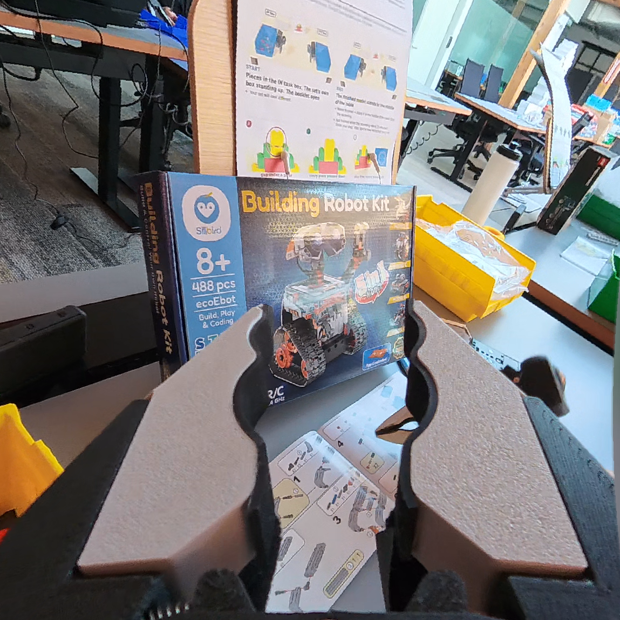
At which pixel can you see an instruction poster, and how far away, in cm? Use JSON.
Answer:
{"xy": [317, 24], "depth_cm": 48.3}

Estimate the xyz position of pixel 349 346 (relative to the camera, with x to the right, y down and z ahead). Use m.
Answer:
(0.049, 0.046, 0.504)

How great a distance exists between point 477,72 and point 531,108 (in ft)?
2.483

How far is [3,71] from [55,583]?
3.749 m

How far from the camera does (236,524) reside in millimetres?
68

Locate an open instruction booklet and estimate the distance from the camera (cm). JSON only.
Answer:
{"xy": [328, 472], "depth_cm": 41.2}

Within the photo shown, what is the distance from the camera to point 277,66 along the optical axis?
1.521 feet

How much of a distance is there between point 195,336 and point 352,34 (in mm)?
392

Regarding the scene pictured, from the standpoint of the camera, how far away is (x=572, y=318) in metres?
0.961

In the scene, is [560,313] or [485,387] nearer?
[485,387]

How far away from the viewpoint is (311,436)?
0.442 metres

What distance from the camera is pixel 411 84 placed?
10.681 feet

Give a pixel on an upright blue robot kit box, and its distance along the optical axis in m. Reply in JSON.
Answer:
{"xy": [260, 253], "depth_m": 0.409}

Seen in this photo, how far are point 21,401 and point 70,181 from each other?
81.31 inches

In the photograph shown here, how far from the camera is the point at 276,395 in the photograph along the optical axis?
443mm

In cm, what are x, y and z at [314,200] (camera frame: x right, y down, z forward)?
(0.7, -10.5, 44.1)

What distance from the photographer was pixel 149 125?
6.543ft

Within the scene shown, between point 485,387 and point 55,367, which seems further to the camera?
point 55,367

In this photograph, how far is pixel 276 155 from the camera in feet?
1.617

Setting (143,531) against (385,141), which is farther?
(385,141)
